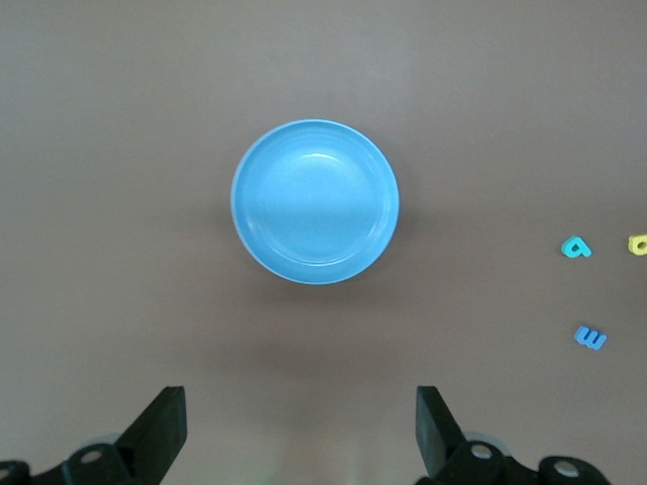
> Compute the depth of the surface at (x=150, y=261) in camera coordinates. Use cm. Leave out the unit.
51.0
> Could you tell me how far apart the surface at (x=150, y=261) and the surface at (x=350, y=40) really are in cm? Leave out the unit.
36.6
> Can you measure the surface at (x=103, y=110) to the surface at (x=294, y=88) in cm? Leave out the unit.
22.9
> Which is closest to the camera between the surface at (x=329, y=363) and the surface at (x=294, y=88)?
surface at (x=294, y=88)
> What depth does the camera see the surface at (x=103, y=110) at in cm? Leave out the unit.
46.1
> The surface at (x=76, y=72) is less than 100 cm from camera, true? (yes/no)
Yes.
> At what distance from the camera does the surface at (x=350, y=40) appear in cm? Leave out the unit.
43.5
